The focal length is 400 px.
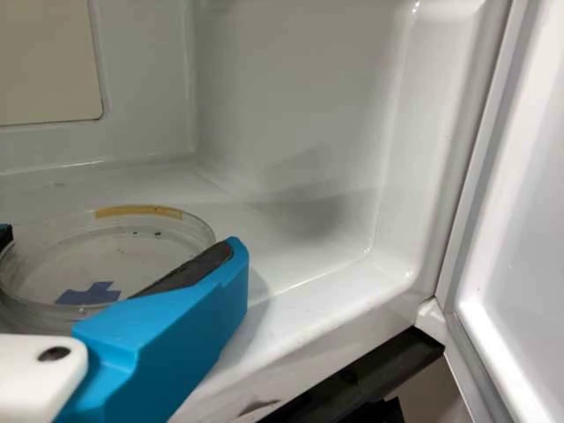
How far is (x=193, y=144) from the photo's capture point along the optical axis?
1.270 ft
